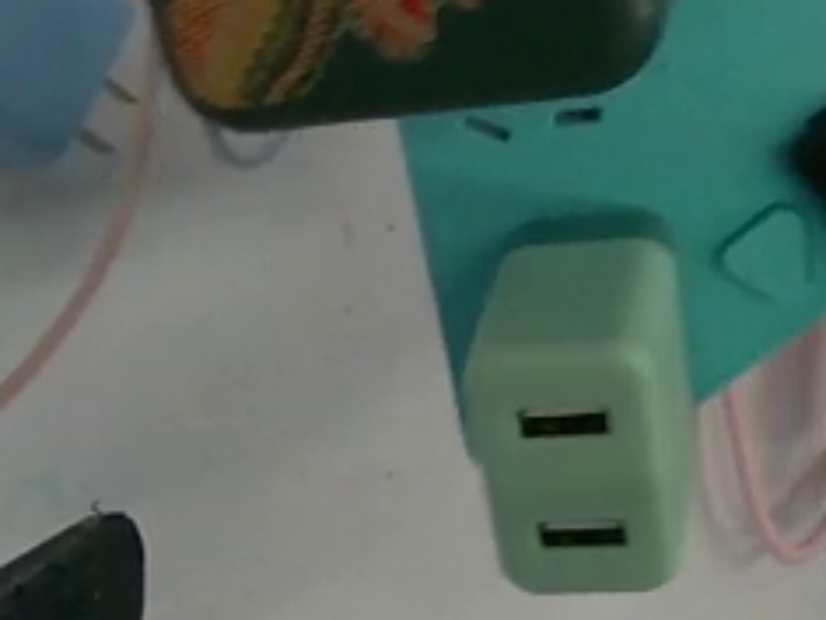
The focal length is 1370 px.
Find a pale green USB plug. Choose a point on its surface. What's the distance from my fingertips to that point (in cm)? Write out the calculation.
Where the fingertips would meet: pixel (496, 524), depth ≈ 14.8 cm
Pale green USB plug: pixel (575, 373), depth ≈ 17.4 cm
Ahead = object depth - fingertip depth = 17.4 - 14.8 = 2.6 cm
Right of the fingertips ≈ 0.9 cm
Down from the fingertips ≈ -1.5 cm
Total distance = √(ahead² + right² + down²) = √(2.6² + 0.9² + (-1.5)²) = 3.1 cm
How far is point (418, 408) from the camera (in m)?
0.386
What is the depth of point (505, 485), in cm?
18.3
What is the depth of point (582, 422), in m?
0.177
